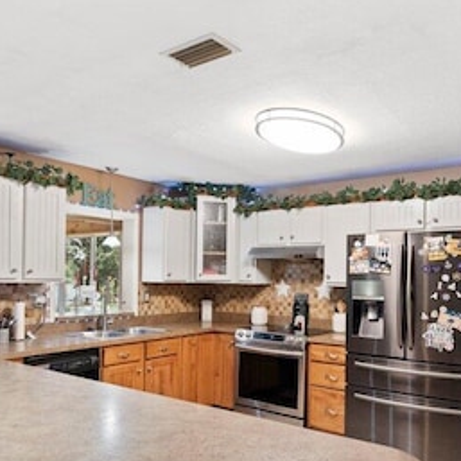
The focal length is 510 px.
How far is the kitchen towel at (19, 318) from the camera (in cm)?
379.1
